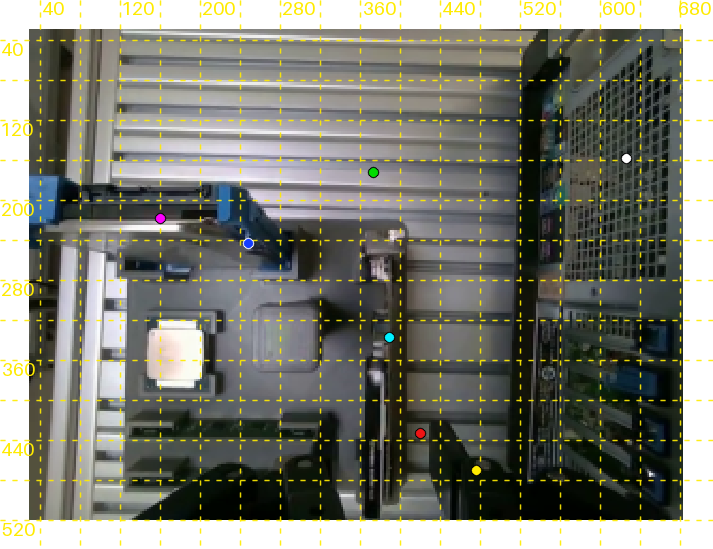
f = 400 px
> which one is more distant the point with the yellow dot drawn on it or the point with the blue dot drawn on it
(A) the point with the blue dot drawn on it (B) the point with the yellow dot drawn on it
A
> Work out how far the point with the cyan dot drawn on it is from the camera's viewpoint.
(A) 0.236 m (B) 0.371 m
A
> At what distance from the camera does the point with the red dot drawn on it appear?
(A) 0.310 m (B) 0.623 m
A
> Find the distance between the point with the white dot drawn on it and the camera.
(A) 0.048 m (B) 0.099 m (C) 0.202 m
C
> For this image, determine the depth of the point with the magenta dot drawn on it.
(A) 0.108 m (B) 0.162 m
B
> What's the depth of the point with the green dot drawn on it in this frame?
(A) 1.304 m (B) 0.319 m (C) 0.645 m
B
